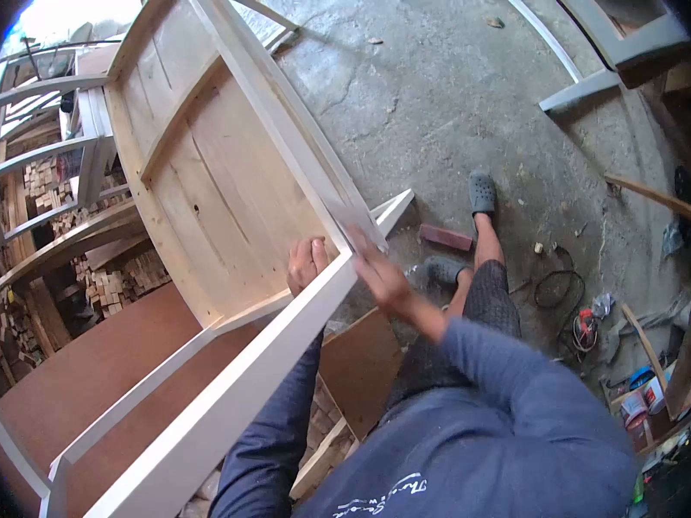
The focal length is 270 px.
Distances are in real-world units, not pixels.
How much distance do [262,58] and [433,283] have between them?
46.44 inches

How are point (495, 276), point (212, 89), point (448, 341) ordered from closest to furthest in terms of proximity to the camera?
point (448, 341), point (212, 89), point (495, 276)

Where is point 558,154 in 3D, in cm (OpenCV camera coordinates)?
(98.6, -48.8, 86.0)

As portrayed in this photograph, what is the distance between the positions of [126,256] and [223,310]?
1652 millimetres

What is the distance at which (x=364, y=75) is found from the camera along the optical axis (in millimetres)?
1041

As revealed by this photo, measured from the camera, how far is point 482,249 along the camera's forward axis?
0.841 meters

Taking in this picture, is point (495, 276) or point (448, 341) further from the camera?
point (495, 276)

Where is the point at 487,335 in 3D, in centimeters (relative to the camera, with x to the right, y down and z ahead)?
(21.6, 11.6, 35.2)

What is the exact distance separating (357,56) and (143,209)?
3.731 feet

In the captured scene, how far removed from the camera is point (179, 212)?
0.648m

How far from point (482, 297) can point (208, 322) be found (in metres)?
0.769

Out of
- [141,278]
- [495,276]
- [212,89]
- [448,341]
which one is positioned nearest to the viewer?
[448,341]

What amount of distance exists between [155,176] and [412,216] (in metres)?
1.088

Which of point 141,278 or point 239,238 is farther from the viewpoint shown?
point 141,278

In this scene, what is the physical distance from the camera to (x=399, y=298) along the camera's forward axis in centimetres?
38.5

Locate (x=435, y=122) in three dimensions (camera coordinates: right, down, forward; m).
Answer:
(0.397, -0.607, 1.017)

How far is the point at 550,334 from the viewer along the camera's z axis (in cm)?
115.0

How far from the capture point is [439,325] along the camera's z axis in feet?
1.261

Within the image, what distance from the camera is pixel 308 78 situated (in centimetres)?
113.0

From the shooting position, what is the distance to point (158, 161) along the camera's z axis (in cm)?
60.8

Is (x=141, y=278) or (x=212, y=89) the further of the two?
(x=141, y=278)

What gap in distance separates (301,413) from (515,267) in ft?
3.971

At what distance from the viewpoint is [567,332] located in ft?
3.625
